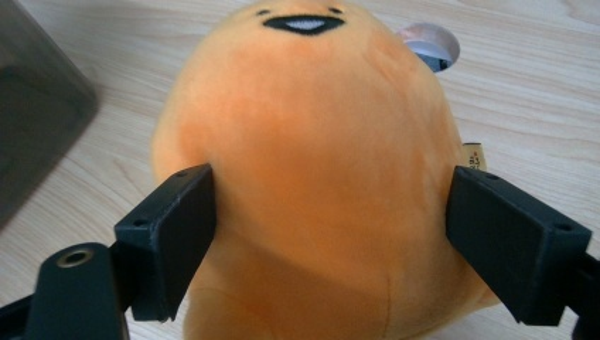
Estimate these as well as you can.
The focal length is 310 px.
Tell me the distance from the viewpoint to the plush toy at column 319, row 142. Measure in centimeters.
Approximately 9.1cm.
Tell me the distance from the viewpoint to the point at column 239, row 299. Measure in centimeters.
Approximately 9.5cm.
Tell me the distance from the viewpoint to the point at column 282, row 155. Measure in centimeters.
Approximately 9.2cm.
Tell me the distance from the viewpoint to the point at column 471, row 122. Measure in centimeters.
Approximately 19.1cm.
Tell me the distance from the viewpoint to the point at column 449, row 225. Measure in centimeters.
Approximately 9.6cm.
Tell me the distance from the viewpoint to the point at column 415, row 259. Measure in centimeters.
Approximately 9.3cm.
